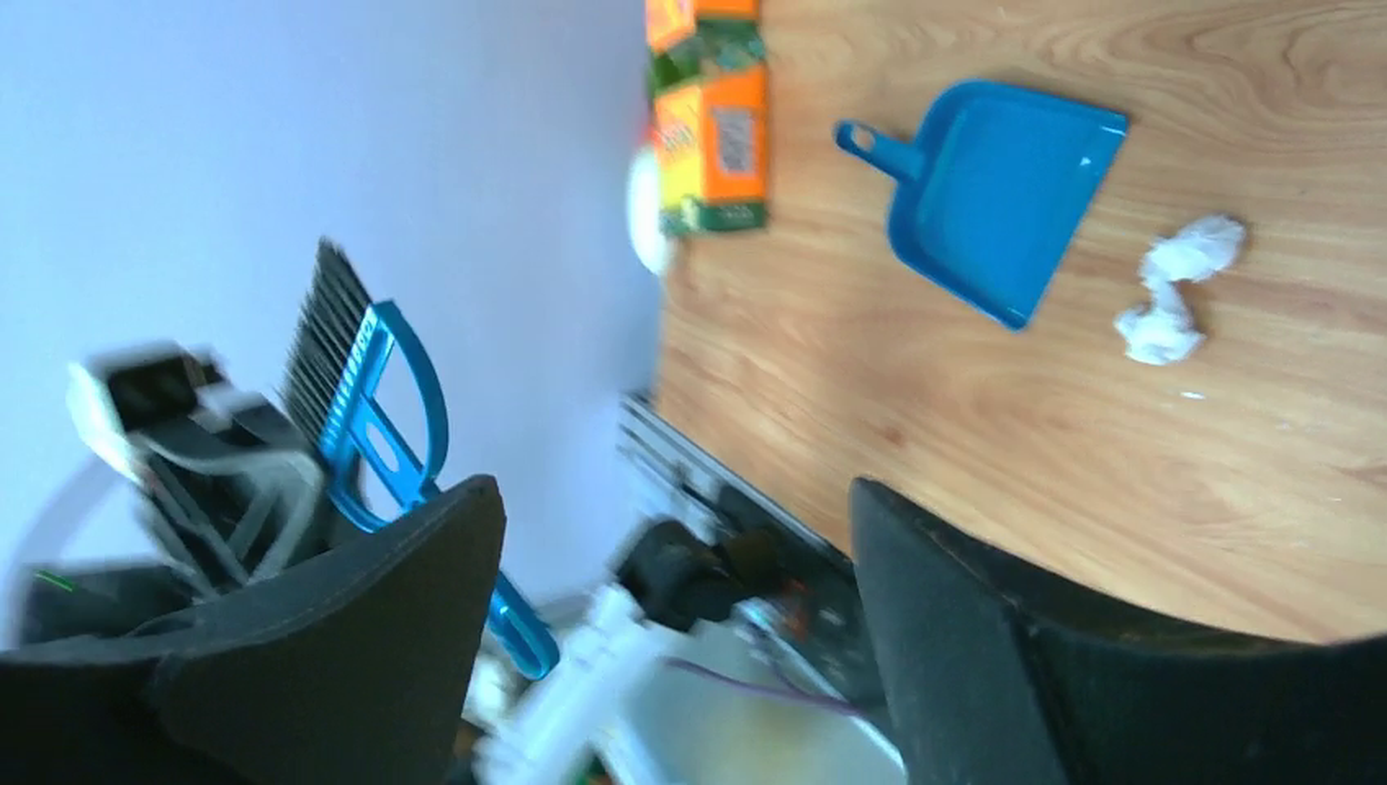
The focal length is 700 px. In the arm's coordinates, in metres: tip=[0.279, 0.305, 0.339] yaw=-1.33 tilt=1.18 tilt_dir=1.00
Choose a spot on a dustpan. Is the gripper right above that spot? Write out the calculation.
Dustpan: pixel (998, 170)
Where the gripper would land: (1298, 371)
Offset right in the image ≈ -0.152 m
Offset up in the image ≈ 0.108 m
Image right, in the arm's axes = (cos(yaw), sin(yaw)) = (cos(-1.33), sin(-1.33)) = (0.238, -0.971)
Image up, in the arm's axes = (-sin(yaw), cos(yaw)) = (0.971, 0.238)
Move = offset right × image right + offset up × image up = -0.152 × (0.238, -0.971) + 0.108 × (0.971, 0.238) = (0.069, 0.173) m
New position = tip + move = (0.279, 0.305) + (0.069, 0.173) = (0.348, 0.478) m
Distance to move = √(0.069² + 0.173²) = 0.186 m
Lined up (within 0.02 m)? 0.186 ≥ 0.02, so no
